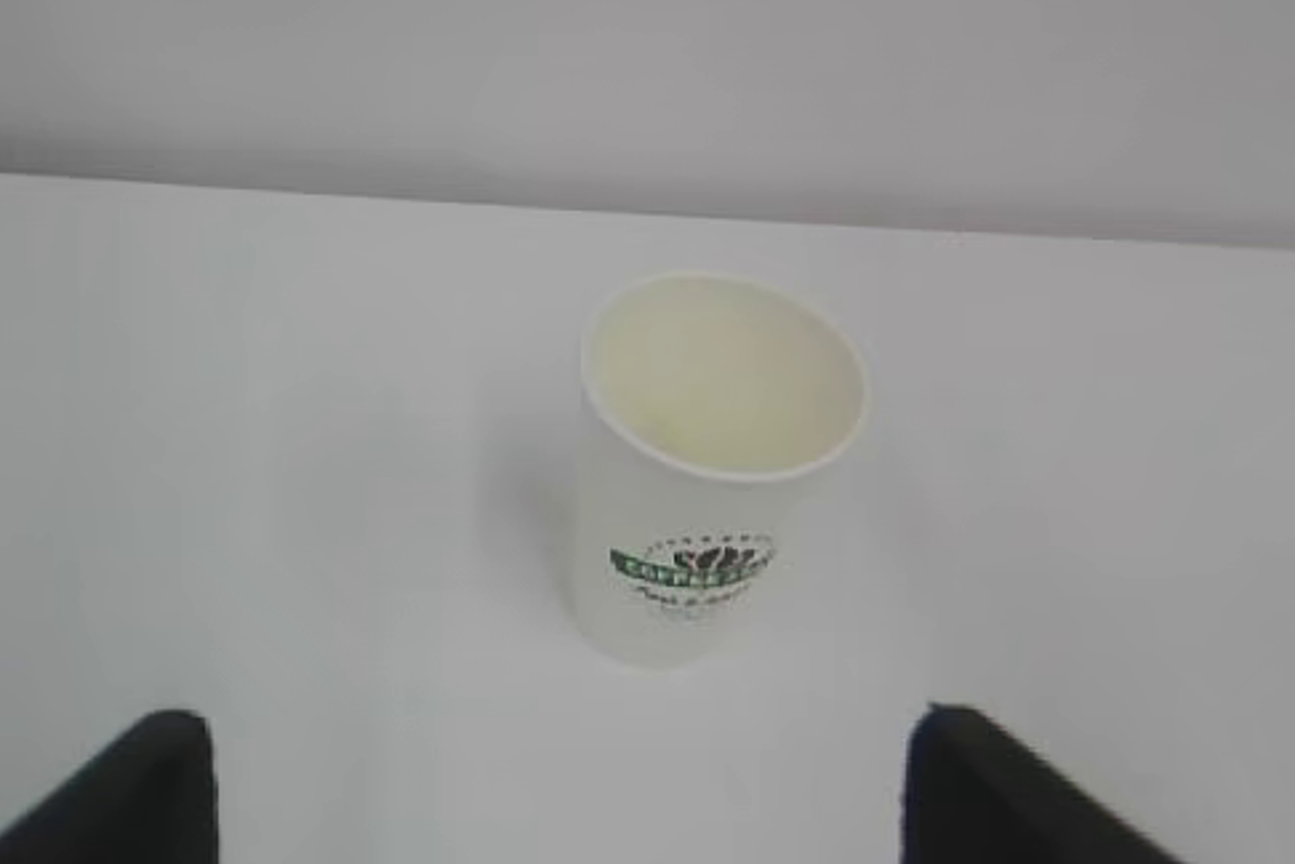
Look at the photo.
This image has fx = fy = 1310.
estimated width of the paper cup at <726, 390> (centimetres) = 7.2
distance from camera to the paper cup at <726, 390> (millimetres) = 440
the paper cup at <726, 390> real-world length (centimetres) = 12.2
